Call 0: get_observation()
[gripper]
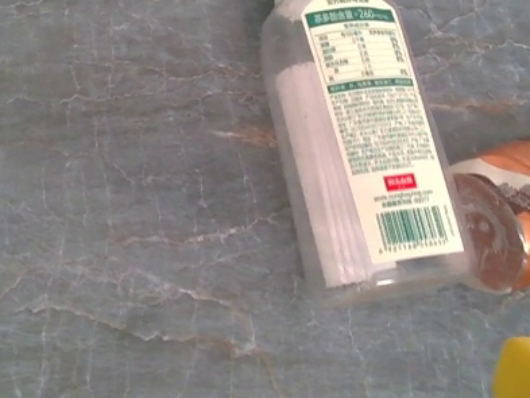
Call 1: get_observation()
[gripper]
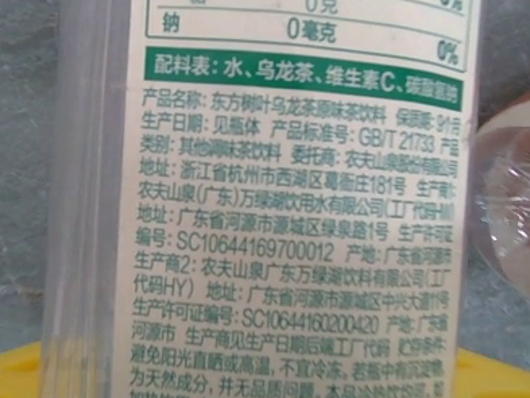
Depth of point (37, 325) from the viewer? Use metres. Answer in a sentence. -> That's 0.137 meters.
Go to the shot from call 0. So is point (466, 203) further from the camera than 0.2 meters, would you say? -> yes
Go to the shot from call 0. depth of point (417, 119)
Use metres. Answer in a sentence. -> The depth is 0.214 meters.
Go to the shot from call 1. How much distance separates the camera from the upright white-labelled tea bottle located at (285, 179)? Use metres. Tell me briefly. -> 0.055 meters or so.
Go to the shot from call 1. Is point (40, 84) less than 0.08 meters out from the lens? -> no
